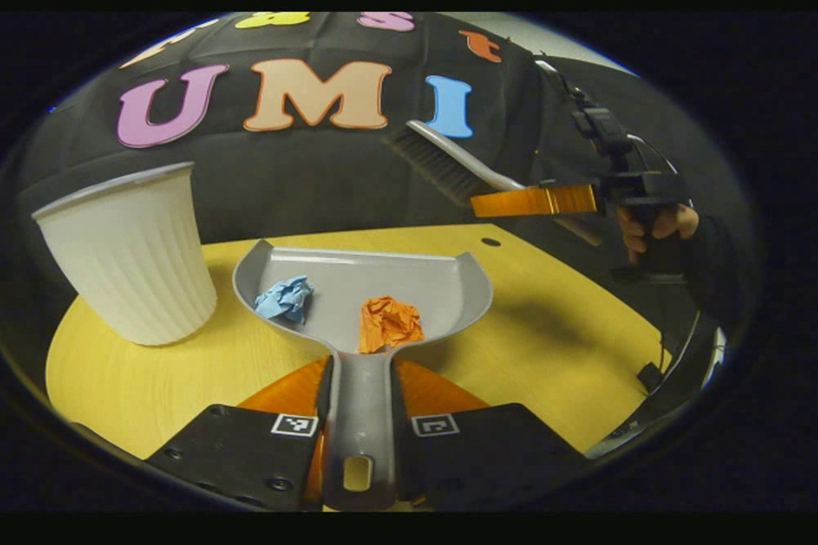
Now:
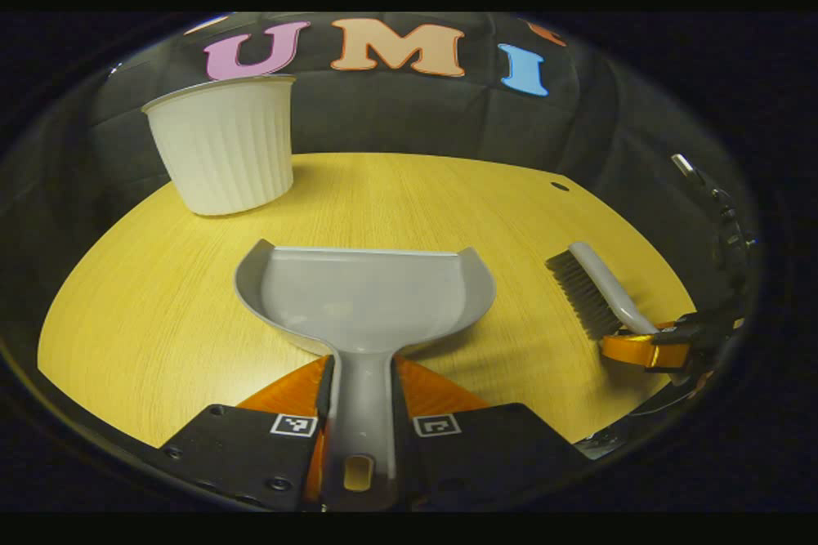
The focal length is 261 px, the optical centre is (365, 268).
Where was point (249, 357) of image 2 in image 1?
hidden
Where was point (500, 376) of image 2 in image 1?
hidden
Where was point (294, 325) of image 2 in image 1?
hidden
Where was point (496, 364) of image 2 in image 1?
hidden
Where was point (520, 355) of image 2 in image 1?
hidden
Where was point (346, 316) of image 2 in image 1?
hidden
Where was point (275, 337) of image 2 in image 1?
hidden
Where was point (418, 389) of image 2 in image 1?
on the gripper
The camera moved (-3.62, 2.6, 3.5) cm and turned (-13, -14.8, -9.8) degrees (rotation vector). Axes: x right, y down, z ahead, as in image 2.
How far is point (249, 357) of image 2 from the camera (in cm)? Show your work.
Match in image 1: hidden, so can't triangulate
Depth by eye ≈ 16.9 cm
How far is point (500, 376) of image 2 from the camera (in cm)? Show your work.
Match in image 1: hidden, so can't triangulate
Depth by eye ≈ 15.7 cm
